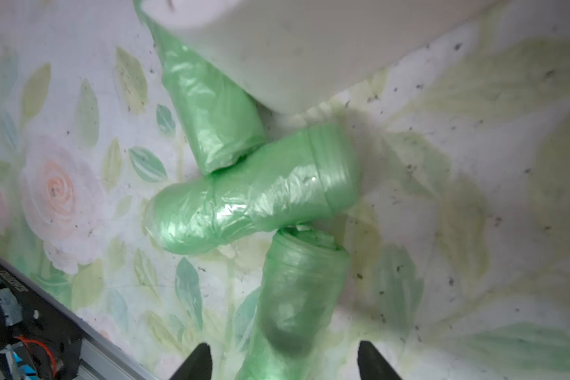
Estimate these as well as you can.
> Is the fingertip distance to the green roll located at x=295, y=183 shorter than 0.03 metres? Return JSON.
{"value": false}
